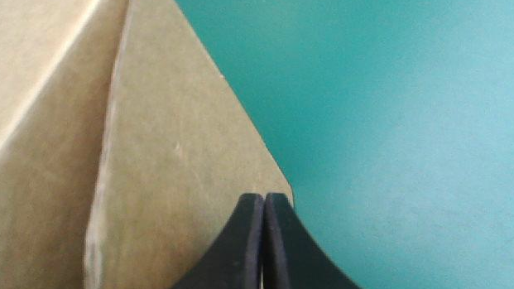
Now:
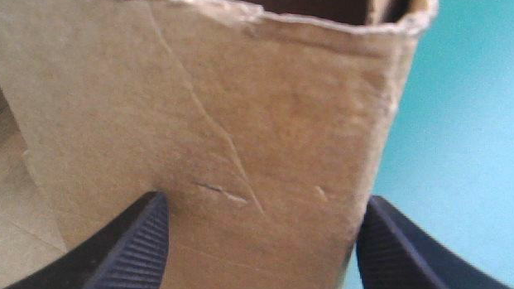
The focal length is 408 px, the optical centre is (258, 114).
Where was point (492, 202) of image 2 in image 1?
[427, 145]
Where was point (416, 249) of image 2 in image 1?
on the gripper
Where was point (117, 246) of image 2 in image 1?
on the gripper
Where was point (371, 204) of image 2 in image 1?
on the gripper
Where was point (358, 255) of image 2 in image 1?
on the gripper
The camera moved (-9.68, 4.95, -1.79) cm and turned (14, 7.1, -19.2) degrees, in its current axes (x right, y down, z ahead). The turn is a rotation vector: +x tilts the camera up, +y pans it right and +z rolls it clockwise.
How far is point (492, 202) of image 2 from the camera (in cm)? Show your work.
Match in image 1: (427, 145)
Lens distortion: small
Corrected for the turn = (427, 145) rotated by (-14, -7.1, 19.2) degrees = (343, 292)
Parallax in x = 343 - 492 = -149 px
Pixels from centre = 343 - 258 = 85 px
Depth = (focal length × move right - pixels from centre × move ahead) / parallax = (408 × (-9.68) - 85 × (-1.79)) / (-149) = (-3949.44 - (-152.15)) / (-149) = -3797.29 / (-149) = 25.5 cm
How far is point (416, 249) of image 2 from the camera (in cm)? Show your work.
Match in image 1: it moves with the camera, so can't triangulate
Depth ≈ 8.8 cm
